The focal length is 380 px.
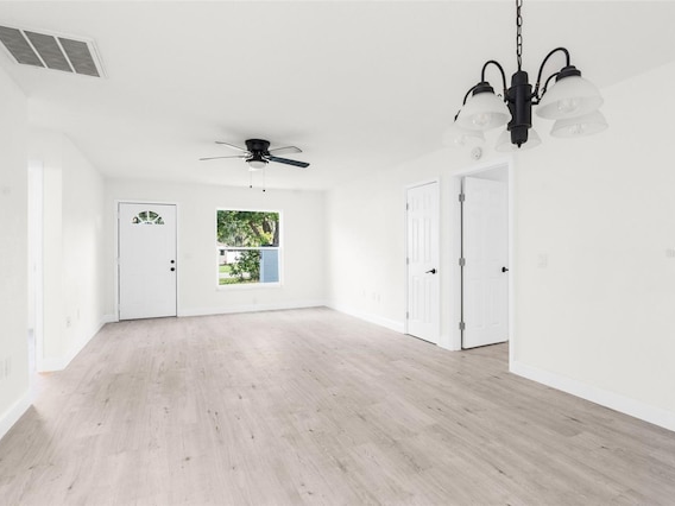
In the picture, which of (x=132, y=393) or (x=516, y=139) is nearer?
(x=516, y=139)

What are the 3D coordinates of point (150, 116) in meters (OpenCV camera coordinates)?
(-1.75, -1.27, 3.47)

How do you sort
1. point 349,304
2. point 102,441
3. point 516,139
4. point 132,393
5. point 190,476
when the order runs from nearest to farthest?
point 516,139
point 190,476
point 102,441
point 132,393
point 349,304

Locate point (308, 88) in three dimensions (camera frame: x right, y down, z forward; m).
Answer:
(-0.23, -1.29, 2.94)

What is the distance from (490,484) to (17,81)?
409 cm

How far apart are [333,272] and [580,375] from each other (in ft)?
16.9

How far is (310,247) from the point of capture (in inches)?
320

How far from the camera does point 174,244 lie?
694 centimetres

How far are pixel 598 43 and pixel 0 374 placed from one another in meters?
4.42

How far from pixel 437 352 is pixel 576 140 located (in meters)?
2.67

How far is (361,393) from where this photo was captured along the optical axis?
326 centimetres

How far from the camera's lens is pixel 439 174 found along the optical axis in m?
4.85

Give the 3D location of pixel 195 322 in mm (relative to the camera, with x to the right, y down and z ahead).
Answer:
(-2461, 1205, 6458)

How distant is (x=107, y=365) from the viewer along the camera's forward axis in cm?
403

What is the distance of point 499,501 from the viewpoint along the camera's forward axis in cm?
186

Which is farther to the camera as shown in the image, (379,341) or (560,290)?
(379,341)

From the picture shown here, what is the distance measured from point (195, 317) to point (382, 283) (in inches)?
138

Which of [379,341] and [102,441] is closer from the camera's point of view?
[102,441]

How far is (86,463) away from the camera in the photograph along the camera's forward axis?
2158 mm

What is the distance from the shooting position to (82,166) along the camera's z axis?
475 cm

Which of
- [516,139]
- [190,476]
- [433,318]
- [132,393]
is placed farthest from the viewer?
[433,318]

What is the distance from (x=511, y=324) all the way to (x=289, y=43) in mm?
3212

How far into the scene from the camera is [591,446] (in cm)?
240
